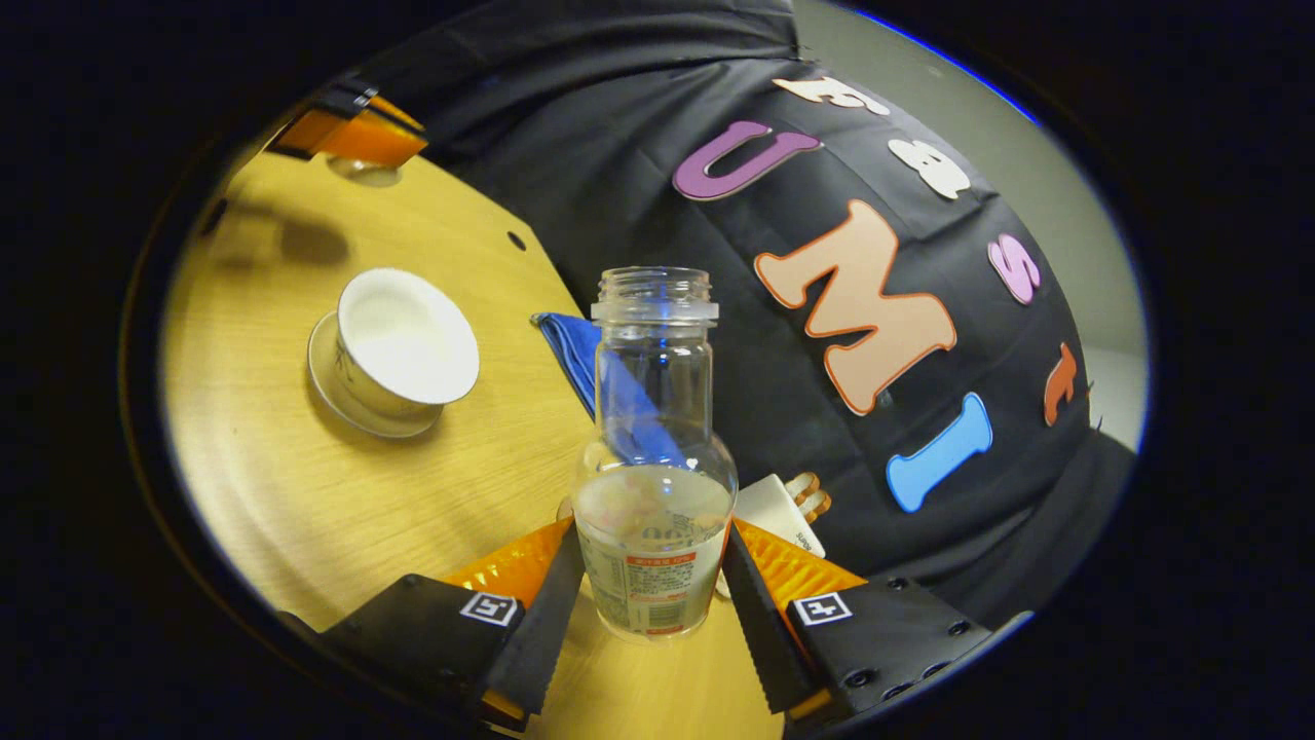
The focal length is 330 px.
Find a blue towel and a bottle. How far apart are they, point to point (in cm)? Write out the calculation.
Blue towel: at (641, 443), depth ≈ 9.6 cm
Bottle: at (654, 484), depth ≈ 9.4 cm
Difference in the image plane ≈ 1.4 cm
Depth difference = 9.6 - 9.4 = 0.2 cm
Total distance = √(difference in the image plane² + depth difference²) = √(1.4² + 0.2²) = 1.4 cm
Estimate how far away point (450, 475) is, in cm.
17.5
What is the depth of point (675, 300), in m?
0.093
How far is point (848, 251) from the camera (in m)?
0.518
